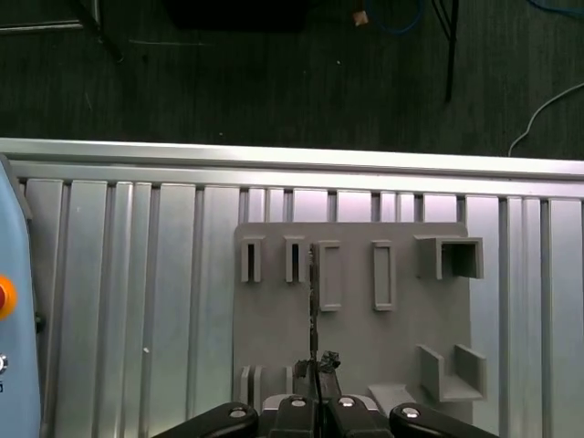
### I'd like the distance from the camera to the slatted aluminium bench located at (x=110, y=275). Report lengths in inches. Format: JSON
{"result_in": 12.3}

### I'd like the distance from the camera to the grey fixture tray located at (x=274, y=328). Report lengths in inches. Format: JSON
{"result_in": 12.2}

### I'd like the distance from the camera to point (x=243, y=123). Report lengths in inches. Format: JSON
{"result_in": 43.7}

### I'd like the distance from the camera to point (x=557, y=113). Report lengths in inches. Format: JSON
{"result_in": 45.8}

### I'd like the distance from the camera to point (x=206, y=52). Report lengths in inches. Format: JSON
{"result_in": 44.2}

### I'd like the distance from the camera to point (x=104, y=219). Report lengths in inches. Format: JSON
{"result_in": 12.5}

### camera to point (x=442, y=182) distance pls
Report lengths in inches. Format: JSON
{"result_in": 12.9}

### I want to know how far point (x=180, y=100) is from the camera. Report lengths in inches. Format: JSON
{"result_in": 43.8}

